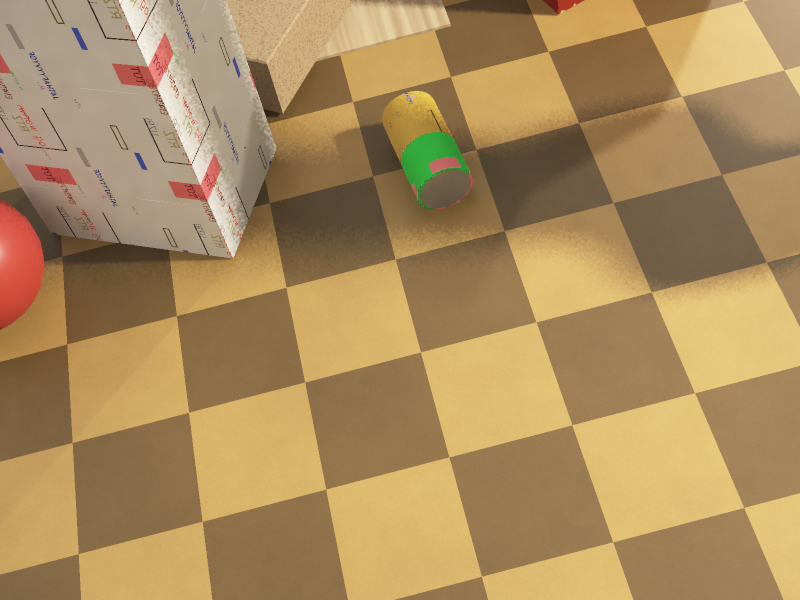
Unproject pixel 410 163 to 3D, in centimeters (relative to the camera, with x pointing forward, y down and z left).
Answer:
(48.5, -5.9, -0.5)

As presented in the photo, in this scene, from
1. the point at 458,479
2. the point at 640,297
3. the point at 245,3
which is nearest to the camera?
the point at 458,479

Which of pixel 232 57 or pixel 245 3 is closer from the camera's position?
pixel 232 57

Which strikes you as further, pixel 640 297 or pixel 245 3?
pixel 245 3

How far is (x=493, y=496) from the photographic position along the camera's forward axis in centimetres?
41.7

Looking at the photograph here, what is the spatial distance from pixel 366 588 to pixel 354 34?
286 millimetres

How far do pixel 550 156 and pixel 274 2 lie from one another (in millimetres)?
152

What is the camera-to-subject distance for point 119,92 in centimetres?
41.4

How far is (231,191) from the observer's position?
48.3cm

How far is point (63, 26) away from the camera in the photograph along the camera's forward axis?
0.39 m

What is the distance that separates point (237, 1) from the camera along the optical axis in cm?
53.5

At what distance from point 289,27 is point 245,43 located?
22mm

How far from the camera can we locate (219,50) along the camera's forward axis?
0.45 m

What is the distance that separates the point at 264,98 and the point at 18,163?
0.396ft

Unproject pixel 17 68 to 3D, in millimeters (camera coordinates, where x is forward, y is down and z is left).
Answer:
(417, -87, 143)

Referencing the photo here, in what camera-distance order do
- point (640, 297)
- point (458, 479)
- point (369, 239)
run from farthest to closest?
1. point (369, 239)
2. point (640, 297)
3. point (458, 479)

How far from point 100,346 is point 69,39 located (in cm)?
14.1

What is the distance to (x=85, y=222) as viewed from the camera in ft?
1.64

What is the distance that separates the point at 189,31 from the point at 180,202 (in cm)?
7.6

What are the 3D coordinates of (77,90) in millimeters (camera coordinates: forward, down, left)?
(419, -79, 121)

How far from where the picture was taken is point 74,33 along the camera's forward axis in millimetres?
392

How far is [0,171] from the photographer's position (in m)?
0.55

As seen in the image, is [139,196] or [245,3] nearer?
[139,196]
